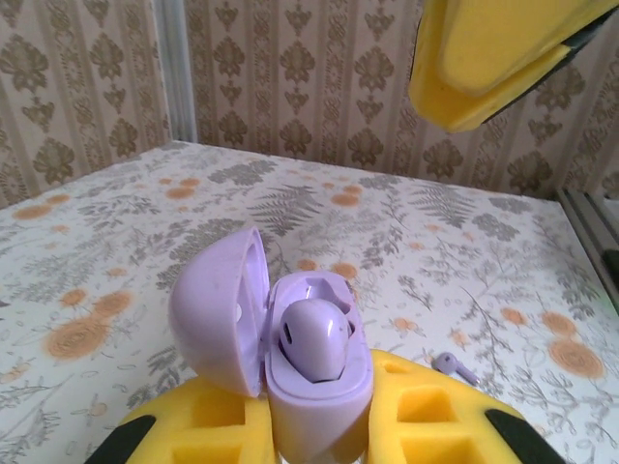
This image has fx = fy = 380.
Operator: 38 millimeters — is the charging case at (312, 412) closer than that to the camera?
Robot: no
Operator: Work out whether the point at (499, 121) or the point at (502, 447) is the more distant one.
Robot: the point at (499, 121)
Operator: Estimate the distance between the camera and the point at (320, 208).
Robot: 520 millimeters
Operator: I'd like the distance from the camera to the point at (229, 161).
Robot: 666 millimeters
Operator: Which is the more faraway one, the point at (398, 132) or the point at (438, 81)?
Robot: the point at (398, 132)
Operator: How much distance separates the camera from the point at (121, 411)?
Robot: 244 millimeters
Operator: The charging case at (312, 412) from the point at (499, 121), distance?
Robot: 654 millimeters
